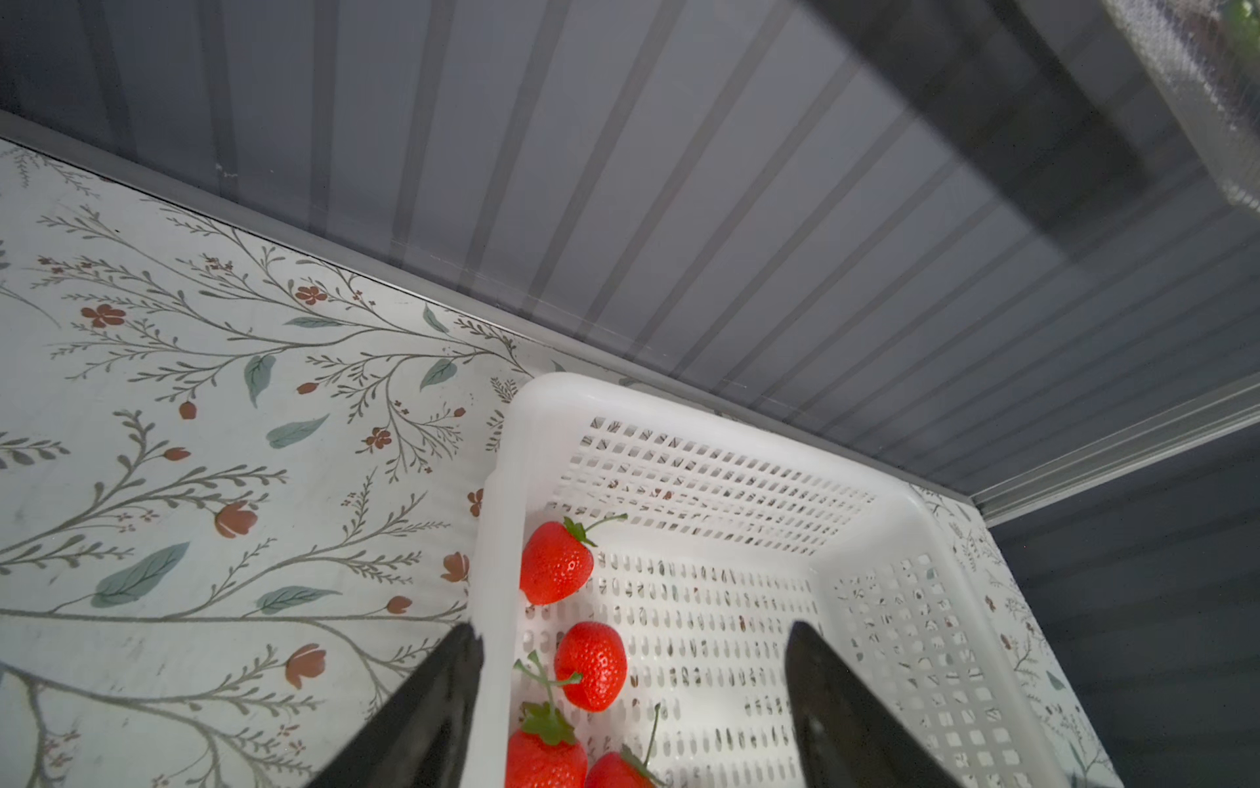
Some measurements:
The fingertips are 0.177 meters off the table.
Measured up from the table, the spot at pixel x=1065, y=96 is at 0.319 meters.
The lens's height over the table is 0.269 meters.
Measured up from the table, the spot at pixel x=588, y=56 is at 0.183 meters.
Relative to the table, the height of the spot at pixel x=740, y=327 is 0.067 meters.
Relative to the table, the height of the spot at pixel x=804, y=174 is 0.199 meters.
